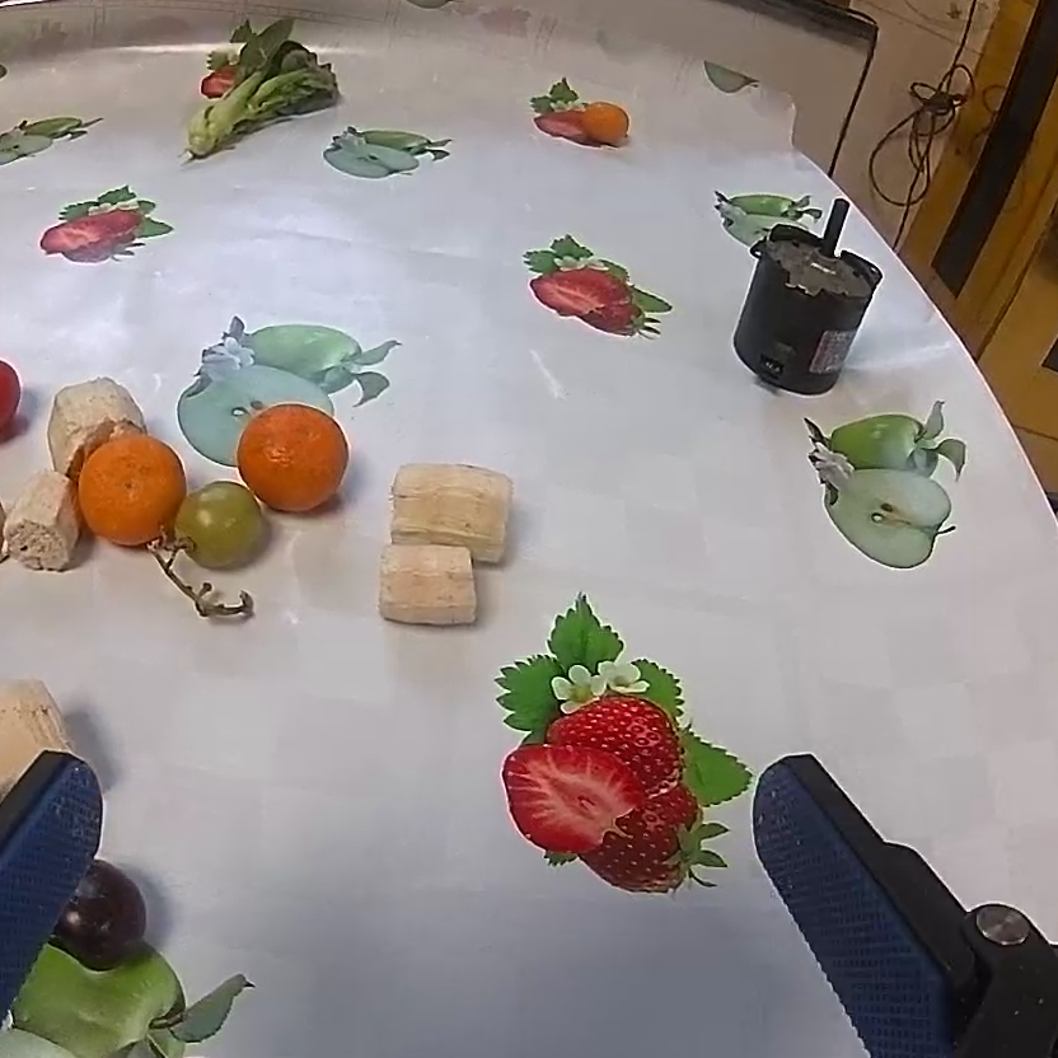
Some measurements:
What width must the gripper clear to close on the green grape at <224, 527>? Use a full sentence.
To grasp the green grape at <224, 527>, the gripper must open about 2.6 centimeters.

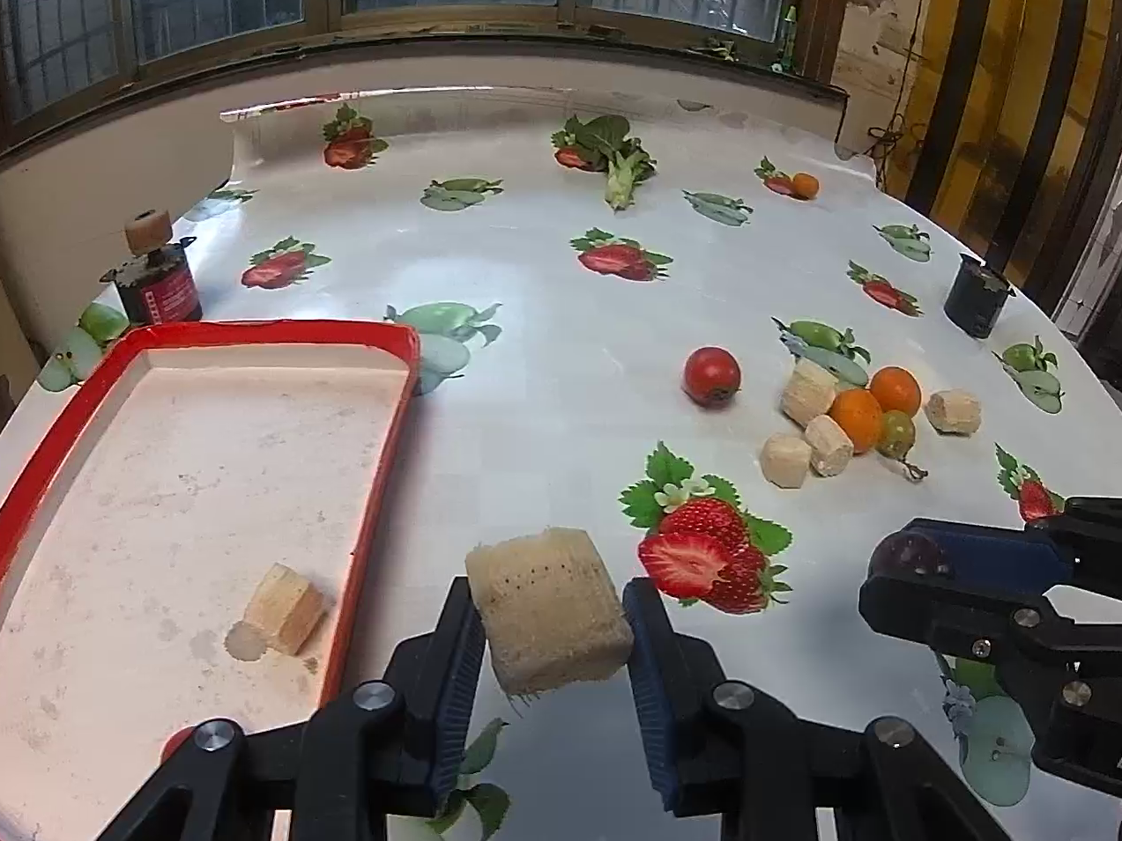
What width must the gripper clear to close on the beige chunk at <546, 601>? Use a full sentence.
To grasp the beige chunk at <546, 601>, the gripper must open about 2.8 centimeters.

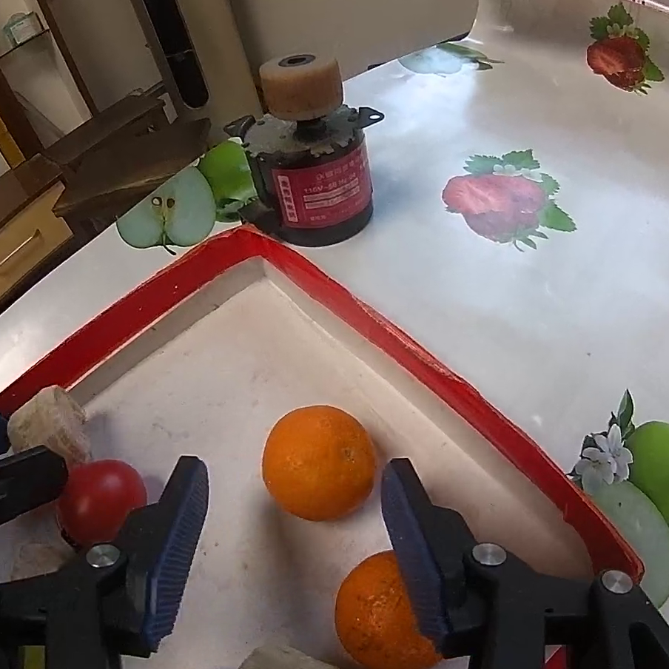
What width must the gripper clear to close on the orange at <317, 454>? Use a full sentence.
To grasp the orange at <317, 454>, the gripper must open about 3.4 centimeters.

